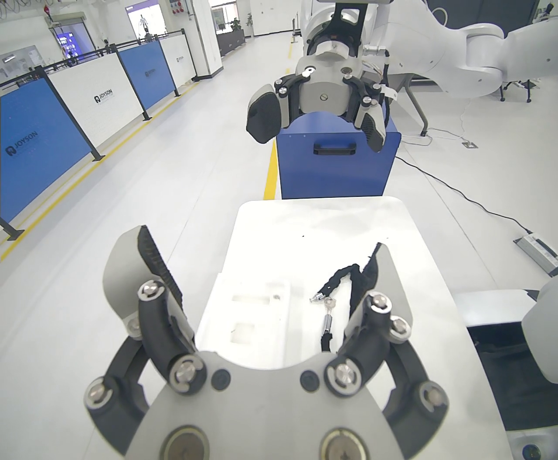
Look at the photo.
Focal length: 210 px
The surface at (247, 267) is 0.0 cm above the table.
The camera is 50.8 cm above the table.
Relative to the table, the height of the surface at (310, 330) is 0.0 cm.
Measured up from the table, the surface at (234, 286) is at 3.1 cm.
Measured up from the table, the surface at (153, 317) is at 44.4 cm.
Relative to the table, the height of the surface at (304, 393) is 43.9 cm.
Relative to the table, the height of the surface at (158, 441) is 44.5 cm.
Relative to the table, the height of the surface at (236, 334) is 2.7 cm.
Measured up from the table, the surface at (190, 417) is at 44.3 cm.
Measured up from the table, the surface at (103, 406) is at 44.0 cm.
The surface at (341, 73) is 46.3 cm above the table.
